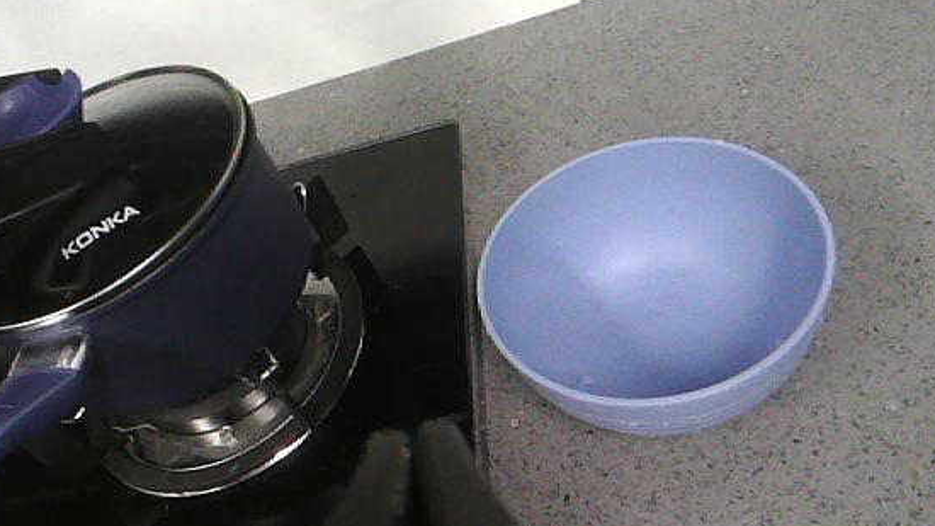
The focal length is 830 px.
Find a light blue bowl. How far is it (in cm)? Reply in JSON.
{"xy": [657, 280], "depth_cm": 43.0}
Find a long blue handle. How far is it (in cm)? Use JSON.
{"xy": [33, 399], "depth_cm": 32.9}
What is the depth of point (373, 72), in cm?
66.5
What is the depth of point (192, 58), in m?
0.664
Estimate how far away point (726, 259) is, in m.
0.419
